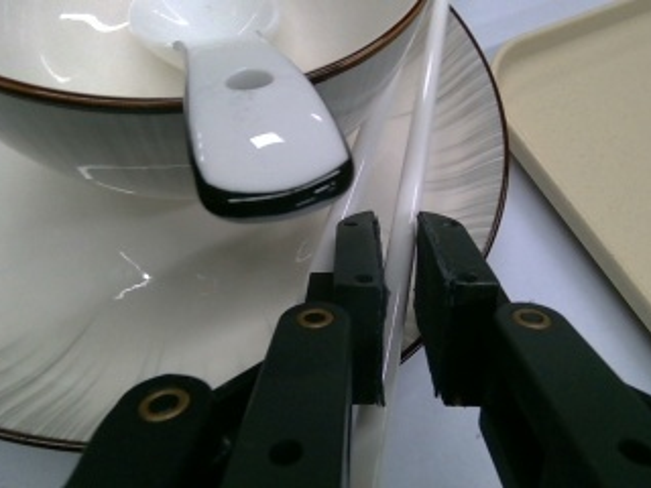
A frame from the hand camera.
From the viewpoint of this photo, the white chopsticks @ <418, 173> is 12 cm away.
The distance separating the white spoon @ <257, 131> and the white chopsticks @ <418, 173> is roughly 8 cm.
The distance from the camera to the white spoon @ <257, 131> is 5 cm.
